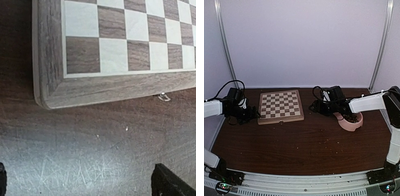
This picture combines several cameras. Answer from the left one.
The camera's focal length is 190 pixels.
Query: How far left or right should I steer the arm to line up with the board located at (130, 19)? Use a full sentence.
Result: Seen from the wrist camera, the board located at (130, 19) is offset from the fingertips by 0.048 m to the right.
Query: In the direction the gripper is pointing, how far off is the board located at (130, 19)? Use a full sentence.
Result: The approach-axis offset between the TCP and the board located at (130, 19) is 0.122 m.
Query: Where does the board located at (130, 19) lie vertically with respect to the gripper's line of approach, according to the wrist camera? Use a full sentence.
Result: In the gripper's frame, the board located at (130, 19) sits relative to its pointing line, up or down, at 0.064 m up.
